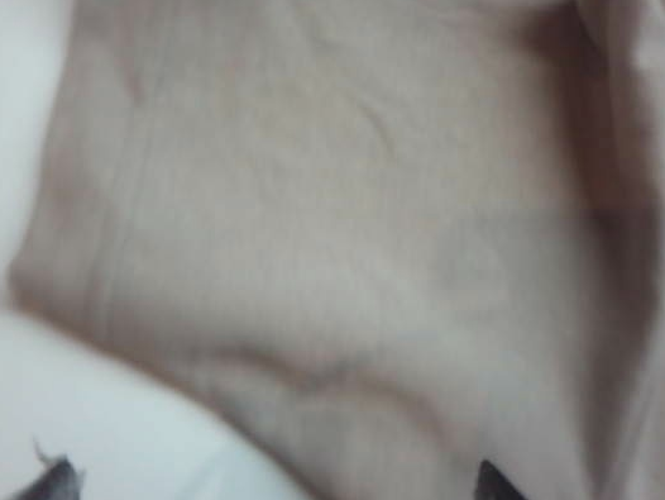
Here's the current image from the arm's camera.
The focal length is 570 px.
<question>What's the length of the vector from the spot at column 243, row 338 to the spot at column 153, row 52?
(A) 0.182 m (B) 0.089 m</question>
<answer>(B)</answer>
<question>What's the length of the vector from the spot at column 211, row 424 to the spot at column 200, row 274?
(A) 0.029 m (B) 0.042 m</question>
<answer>(B)</answer>
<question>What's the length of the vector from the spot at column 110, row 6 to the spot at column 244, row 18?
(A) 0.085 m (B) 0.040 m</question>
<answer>(B)</answer>
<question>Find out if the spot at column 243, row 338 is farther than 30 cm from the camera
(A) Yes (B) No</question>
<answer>(B)</answer>
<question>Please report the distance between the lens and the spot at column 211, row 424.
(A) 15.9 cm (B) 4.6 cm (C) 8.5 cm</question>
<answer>(A)</answer>
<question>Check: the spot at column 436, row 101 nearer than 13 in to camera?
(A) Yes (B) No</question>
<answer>(A)</answer>
